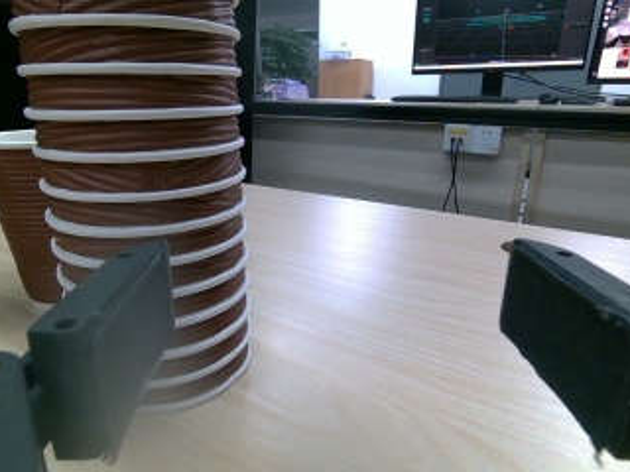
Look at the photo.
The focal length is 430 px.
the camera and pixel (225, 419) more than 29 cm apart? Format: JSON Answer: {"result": false}
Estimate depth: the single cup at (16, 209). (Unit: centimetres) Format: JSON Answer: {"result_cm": 23.8}
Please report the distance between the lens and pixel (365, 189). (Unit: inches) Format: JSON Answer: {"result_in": 63.5}
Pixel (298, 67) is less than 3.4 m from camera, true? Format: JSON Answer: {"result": true}
